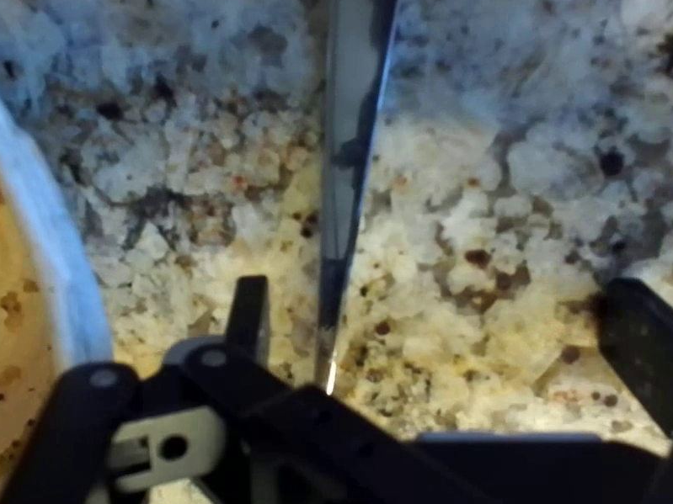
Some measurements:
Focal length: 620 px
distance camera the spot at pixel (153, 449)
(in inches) 4
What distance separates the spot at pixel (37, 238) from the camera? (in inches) 5
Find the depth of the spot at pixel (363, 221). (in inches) 7
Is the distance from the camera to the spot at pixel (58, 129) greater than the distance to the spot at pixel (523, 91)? Yep.
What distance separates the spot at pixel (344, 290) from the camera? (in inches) 7
